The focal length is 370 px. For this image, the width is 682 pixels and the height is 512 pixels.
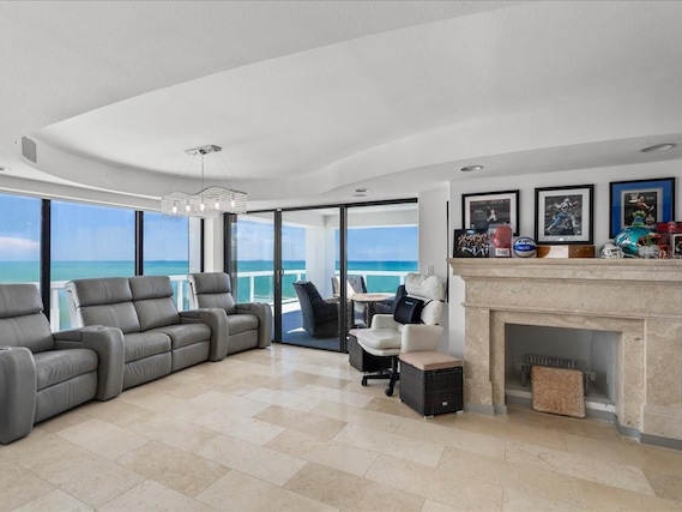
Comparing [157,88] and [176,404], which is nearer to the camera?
[157,88]

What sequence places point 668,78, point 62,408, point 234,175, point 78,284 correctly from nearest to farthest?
1. point 668,78
2. point 62,408
3. point 78,284
4. point 234,175

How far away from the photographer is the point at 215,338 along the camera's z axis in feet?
15.6

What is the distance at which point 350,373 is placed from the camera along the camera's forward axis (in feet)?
14.2

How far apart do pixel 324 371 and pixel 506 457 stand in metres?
2.29

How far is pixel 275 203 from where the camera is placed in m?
5.49

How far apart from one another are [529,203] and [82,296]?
4749mm

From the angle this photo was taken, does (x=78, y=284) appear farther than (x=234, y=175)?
No

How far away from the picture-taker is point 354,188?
4297 millimetres

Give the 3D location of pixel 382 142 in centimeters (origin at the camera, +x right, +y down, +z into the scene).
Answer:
(39, -106, 347)

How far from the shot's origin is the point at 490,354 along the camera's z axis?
3.35m

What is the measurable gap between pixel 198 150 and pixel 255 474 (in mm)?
2895

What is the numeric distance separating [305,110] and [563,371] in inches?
121

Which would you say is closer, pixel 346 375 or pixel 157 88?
pixel 157 88

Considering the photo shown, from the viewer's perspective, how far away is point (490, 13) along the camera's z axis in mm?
1627

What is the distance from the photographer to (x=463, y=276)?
3.43 m

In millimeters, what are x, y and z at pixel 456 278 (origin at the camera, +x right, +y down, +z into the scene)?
(1202, 238, 3937)

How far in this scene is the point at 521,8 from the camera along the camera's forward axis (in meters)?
1.59

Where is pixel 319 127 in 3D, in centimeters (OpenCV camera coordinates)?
(-18, -107, 309)

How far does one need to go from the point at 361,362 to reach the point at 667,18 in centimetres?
367

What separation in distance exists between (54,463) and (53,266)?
303cm

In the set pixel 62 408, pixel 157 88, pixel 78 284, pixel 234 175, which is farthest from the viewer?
pixel 234 175

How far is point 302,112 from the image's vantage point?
2.76m
